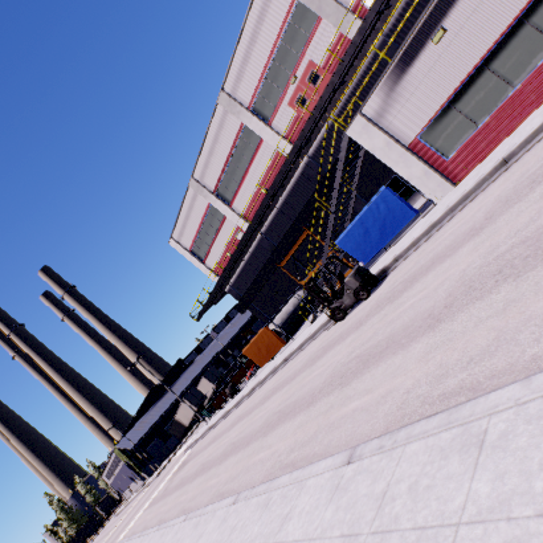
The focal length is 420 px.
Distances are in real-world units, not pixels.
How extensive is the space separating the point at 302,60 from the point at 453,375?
2527cm

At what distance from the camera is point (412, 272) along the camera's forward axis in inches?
565

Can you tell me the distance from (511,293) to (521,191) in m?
4.96

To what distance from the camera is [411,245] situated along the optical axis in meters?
17.2

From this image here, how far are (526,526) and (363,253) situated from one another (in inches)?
776

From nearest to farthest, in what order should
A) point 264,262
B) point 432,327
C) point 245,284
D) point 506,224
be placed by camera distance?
point 432,327 < point 506,224 < point 264,262 < point 245,284

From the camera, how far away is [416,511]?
4.09 metres

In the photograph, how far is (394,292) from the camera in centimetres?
1442

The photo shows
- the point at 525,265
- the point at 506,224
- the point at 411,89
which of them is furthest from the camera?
the point at 411,89

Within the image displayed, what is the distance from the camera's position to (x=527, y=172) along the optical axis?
1175 cm

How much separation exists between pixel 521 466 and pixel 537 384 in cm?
94

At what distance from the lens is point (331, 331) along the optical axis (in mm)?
19281

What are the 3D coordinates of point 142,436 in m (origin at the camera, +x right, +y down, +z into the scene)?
(-20.88, 26.62, 63.47)

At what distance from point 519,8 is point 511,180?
21.1ft

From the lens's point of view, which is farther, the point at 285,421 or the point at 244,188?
the point at 244,188

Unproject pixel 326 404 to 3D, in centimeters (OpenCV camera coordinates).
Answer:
(136, 346, 1083)

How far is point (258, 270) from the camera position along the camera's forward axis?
38890 millimetres

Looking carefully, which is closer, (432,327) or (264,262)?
(432,327)

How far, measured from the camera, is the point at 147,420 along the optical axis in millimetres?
68164

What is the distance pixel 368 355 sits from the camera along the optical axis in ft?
36.2

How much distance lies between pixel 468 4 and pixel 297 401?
1405cm

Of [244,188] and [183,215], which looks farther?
[183,215]

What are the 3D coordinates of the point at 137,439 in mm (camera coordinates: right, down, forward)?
(-21862, 27214, 63710)
